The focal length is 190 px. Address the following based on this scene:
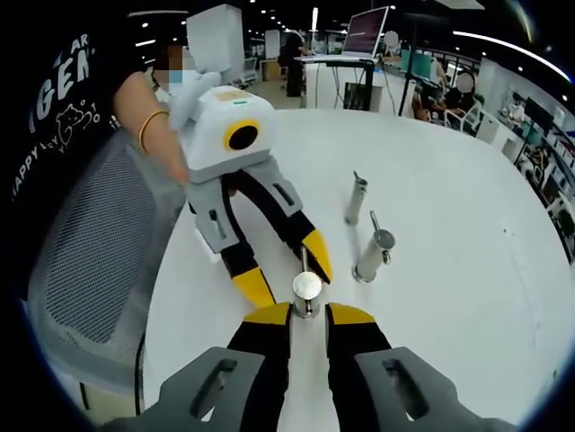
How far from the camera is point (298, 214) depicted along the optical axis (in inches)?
6.59

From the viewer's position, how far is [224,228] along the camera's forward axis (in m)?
0.136

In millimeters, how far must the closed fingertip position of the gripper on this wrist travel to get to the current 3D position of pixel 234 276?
55

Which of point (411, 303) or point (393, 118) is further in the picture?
point (393, 118)

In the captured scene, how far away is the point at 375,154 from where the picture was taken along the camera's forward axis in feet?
1.108

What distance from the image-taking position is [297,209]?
168mm

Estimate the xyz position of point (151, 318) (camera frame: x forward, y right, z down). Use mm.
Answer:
(148, -173, 114)

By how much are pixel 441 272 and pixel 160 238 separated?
1.421 feet

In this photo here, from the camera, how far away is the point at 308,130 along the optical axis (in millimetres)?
406

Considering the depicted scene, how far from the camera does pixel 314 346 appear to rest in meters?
0.144

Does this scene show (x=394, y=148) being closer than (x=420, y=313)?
No

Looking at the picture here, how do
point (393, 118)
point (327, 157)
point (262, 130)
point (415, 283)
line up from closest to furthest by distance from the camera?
1. point (262, 130)
2. point (415, 283)
3. point (327, 157)
4. point (393, 118)

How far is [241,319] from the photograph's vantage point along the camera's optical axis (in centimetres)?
16.0

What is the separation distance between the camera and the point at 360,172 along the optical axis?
0.982 ft

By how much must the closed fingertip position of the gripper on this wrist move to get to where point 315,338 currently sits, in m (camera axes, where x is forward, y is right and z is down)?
(0.023, 0.010, 0.047)

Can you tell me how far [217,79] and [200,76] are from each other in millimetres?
15

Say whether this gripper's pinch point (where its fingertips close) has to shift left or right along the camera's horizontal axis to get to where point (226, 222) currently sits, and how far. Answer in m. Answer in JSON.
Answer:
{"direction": "left", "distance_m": 0.060}

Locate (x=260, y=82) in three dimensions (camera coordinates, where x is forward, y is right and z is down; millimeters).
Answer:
(4066, -1067, -3671)

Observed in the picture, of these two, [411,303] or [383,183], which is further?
[383,183]

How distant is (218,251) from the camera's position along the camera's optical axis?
0.425 feet

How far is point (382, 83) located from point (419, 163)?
1848mm

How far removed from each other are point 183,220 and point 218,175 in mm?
147

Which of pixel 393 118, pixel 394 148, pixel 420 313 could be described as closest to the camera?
pixel 420 313

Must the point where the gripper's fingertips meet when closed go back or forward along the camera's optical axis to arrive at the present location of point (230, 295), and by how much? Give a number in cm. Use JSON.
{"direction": "forward", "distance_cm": 5.0}

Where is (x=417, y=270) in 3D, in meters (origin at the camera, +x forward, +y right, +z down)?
(0.186, 0.137, 0.059)

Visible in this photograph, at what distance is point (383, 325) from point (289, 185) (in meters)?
0.163

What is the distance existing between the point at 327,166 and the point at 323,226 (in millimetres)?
128
